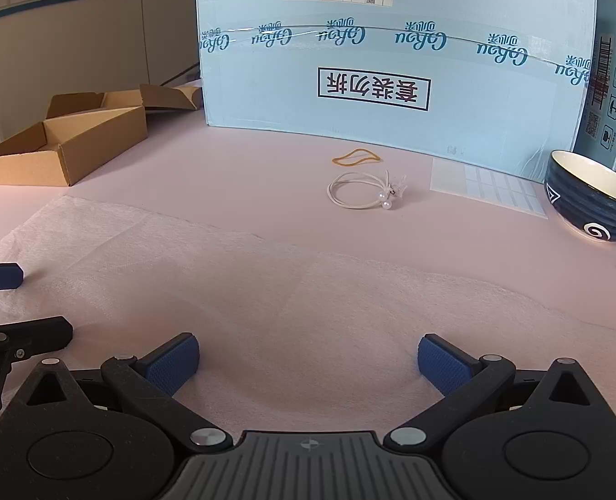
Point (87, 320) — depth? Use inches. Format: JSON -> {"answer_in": 6.4}
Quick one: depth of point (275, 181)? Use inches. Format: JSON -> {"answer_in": 11.9}
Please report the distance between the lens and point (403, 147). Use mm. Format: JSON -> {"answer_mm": 373}
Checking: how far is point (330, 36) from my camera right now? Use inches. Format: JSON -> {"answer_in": 13.0}
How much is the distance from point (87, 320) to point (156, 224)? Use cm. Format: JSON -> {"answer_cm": 10.1}
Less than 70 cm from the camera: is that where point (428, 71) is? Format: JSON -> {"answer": true}
